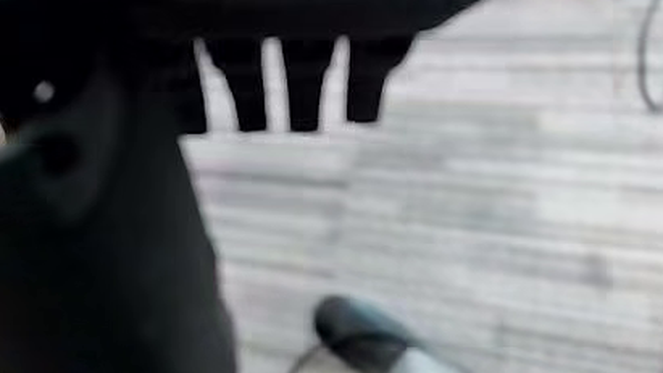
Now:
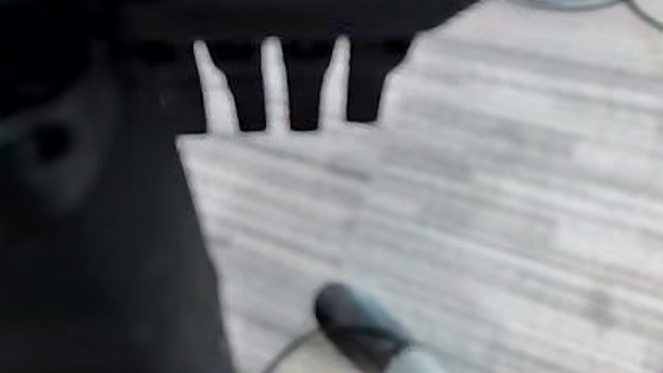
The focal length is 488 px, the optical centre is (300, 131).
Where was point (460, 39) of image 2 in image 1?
hidden
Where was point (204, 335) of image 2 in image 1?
on the gripper
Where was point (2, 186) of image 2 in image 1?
on the gripper
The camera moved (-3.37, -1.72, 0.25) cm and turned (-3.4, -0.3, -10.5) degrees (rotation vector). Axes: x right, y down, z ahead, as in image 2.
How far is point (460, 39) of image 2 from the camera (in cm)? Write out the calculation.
In image 1: hidden, so can't triangulate
Depth ≈ 65.8 cm
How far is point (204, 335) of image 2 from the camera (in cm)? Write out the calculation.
In image 1: it moves with the camera, so can't triangulate
Depth ≈ 9.0 cm
